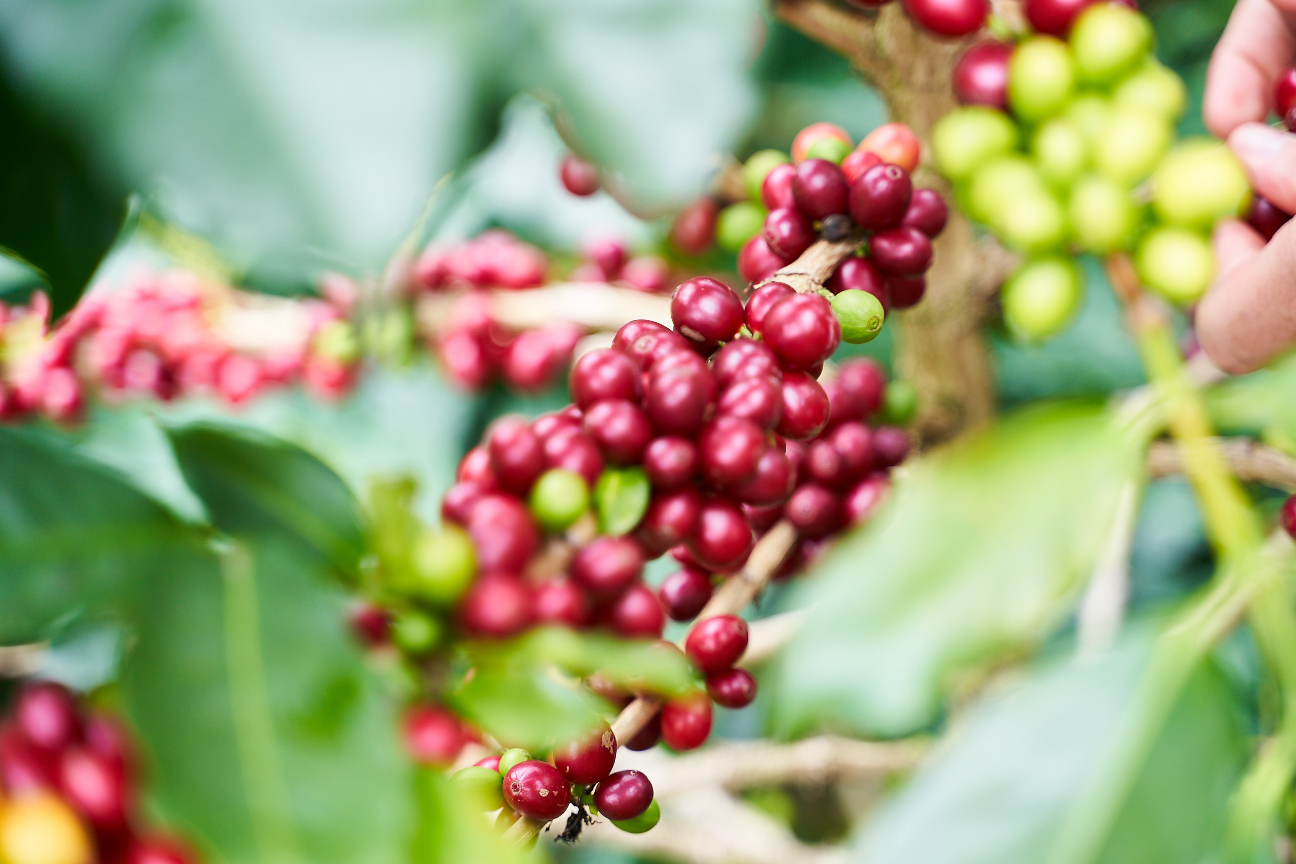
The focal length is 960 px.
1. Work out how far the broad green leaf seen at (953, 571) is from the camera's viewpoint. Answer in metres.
around 0.175 metres
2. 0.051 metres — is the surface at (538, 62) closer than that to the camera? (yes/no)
no
